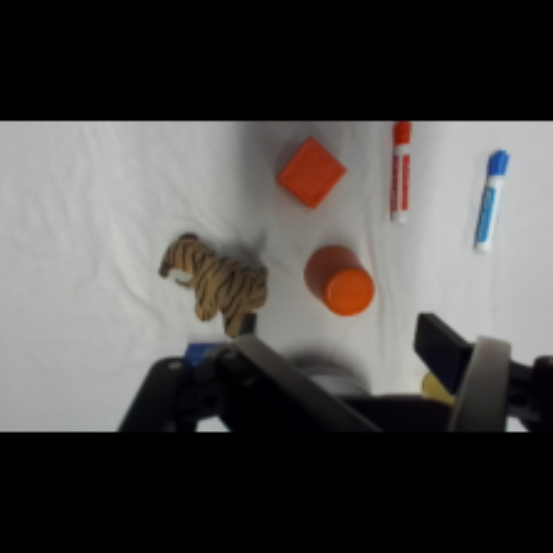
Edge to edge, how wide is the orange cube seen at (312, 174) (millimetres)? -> roughly 51 millimetres
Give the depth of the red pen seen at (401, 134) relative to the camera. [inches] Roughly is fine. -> roughly 14 inches
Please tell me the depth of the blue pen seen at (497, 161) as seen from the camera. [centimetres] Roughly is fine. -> roughly 37 centimetres
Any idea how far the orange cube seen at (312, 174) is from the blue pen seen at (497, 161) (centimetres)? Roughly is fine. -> roughly 24 centimetres
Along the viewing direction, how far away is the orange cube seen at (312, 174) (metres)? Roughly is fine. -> roughly 0.33 metres
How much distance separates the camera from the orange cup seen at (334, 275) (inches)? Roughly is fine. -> roughly 13 inches
